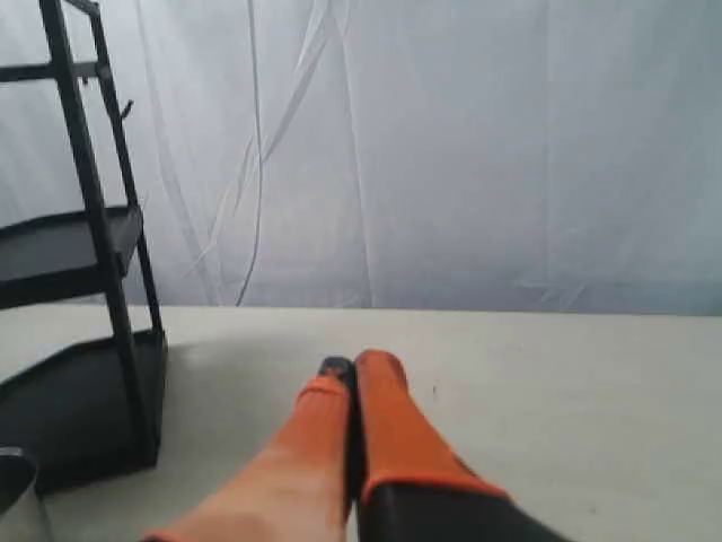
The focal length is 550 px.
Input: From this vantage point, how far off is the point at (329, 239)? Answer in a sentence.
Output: From the viewpoint of this photo, the point at (329, 239) is 82.3 cm away.
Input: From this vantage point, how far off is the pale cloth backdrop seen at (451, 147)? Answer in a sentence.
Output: From the viewpoint of this photo, the pale cloth backdrop seen at (451, 147) is 72.3 cm away.
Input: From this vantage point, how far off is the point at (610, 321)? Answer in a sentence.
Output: From the viewpoint of this photo, the point at (610, 321) is 64.4 cm away.
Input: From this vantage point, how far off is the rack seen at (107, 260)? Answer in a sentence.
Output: From the viewpoint of this photo, the rack seen at (107, 260) is 42.6 cm away.
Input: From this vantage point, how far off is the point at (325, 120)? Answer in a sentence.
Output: From the viewpoint of this photo, the point at (325, 120) is 76.4 cm away.
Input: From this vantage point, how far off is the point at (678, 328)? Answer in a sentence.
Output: From the viewpoint of this photo, the point at (678, 328) is 61.5 cm away.
